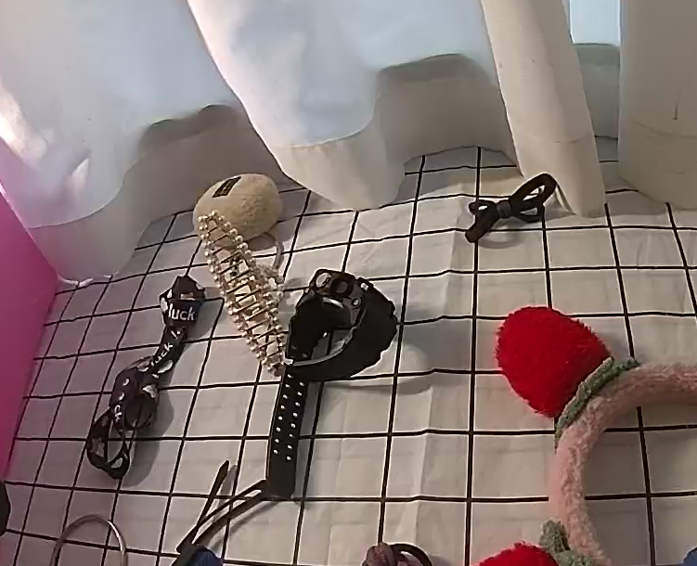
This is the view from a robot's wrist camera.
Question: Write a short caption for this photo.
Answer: Hair accessories and a black watch lie scattered on a white cloth with a black grid pattern.

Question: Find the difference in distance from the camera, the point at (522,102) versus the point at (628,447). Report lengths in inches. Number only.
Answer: 2.9

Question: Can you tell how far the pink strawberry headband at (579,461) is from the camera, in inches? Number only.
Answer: 9.4

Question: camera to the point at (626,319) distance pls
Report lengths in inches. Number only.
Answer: 12.5

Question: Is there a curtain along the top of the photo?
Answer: Yes, a pale curtain hangs across the top.

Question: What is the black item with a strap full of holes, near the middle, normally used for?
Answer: It is a wristwatch, worn on the wrist to tell the time.

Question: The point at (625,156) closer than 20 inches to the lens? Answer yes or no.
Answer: Yes

